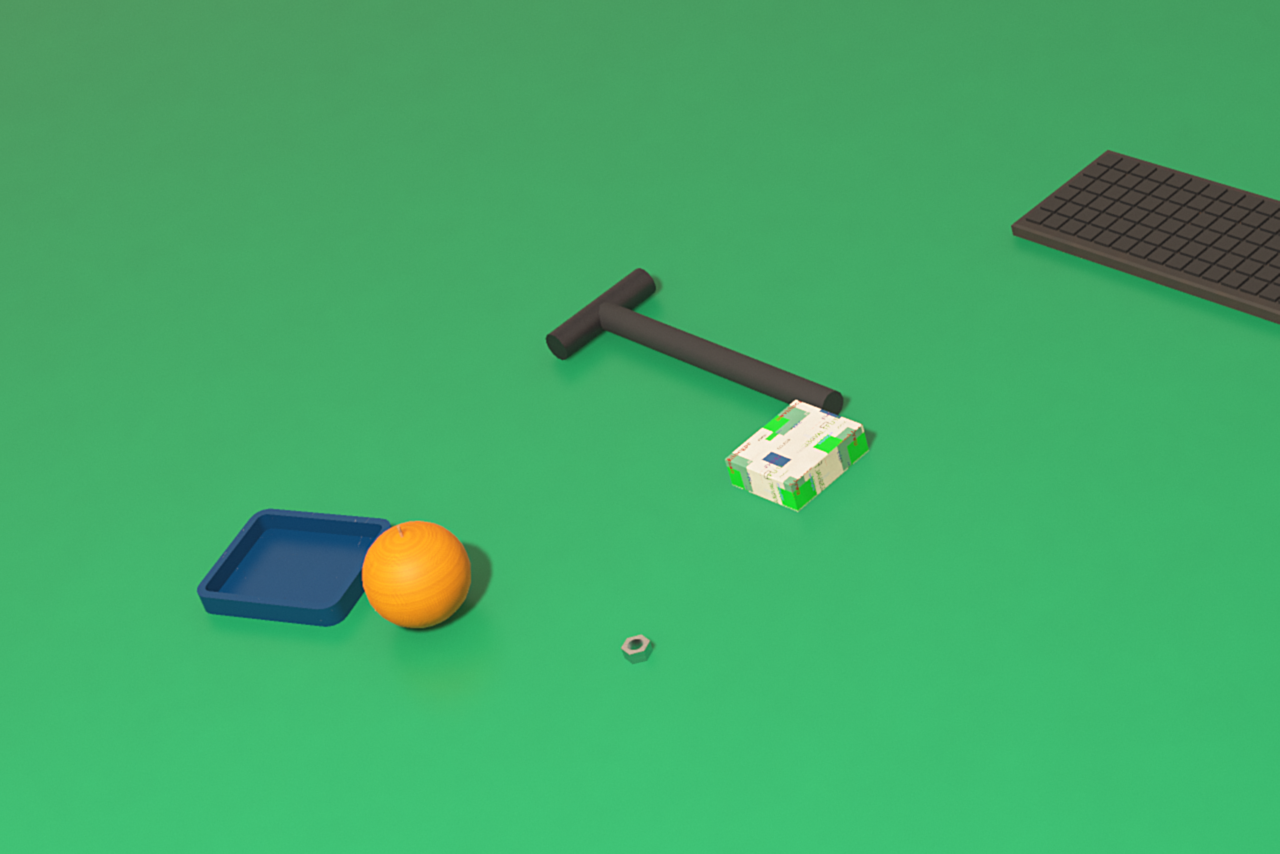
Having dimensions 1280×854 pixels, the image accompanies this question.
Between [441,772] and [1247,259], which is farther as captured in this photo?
[1247,259]

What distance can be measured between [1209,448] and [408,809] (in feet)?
2.161

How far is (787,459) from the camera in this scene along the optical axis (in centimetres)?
219.6

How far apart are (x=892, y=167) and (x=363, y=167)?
56.5 centimetres

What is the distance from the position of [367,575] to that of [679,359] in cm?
37.1

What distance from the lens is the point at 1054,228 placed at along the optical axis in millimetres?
2382

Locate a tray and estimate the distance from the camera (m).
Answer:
(292,568), 2.287 m

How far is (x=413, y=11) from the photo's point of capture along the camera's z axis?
3.060 metres

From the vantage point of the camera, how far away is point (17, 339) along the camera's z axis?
270.4 centimetres

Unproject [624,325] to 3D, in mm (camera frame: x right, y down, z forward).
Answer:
(-13, -87, 2419)

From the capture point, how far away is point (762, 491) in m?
2.205

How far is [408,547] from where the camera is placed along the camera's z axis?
2145mm

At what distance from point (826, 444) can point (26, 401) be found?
826 millimetres

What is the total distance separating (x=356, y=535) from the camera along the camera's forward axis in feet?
7.547

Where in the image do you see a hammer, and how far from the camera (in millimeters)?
(681, 345), 2369 millimeters

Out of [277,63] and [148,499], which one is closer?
[148,499]

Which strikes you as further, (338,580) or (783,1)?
(783,1)

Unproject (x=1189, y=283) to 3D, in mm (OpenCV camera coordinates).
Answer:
(446, -116, 2275)

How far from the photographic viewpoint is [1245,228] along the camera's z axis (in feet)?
7.578
